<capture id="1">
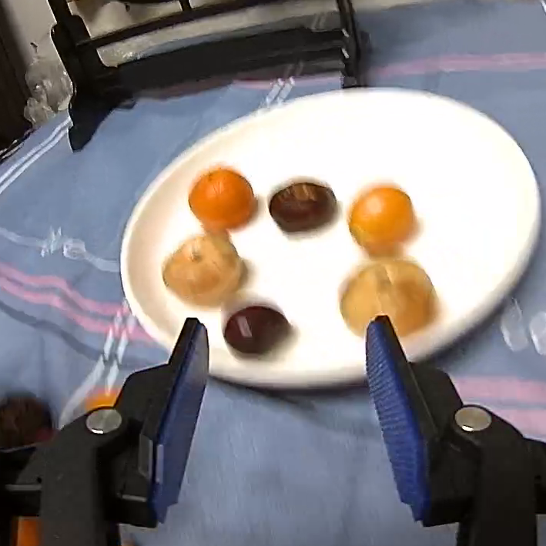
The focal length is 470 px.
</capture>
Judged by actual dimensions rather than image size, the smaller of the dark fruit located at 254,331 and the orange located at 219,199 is the dark fruit.
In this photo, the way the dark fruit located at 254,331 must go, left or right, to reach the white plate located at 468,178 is right.
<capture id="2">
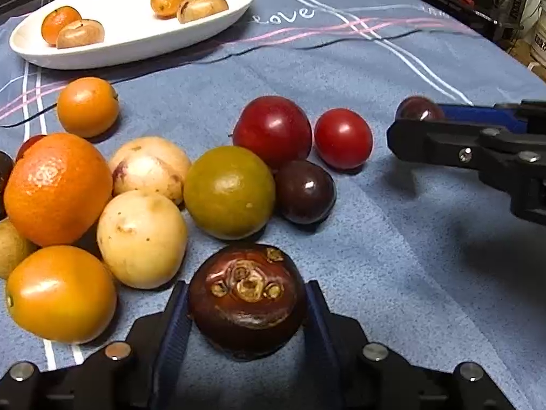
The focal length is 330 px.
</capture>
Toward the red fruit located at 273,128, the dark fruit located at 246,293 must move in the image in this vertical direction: up.
